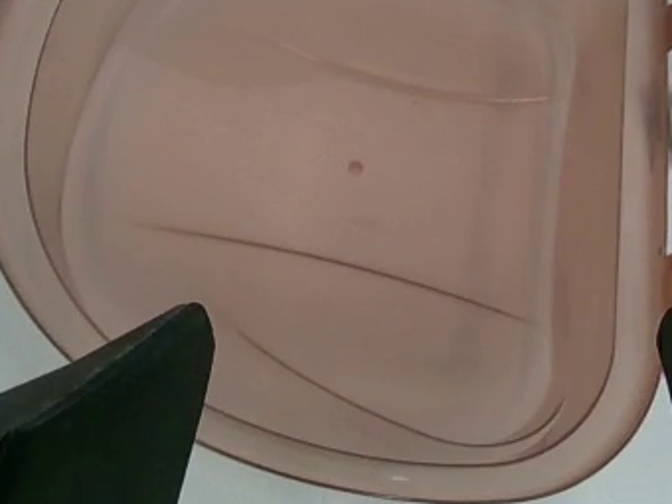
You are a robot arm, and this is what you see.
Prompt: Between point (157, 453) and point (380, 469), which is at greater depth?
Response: point (380, 469)

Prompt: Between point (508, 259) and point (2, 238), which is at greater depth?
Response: point (508, 259)

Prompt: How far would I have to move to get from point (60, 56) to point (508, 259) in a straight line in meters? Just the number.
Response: 0.282

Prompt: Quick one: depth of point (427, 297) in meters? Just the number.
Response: 0.469

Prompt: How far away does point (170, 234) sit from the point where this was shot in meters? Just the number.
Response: 0.465

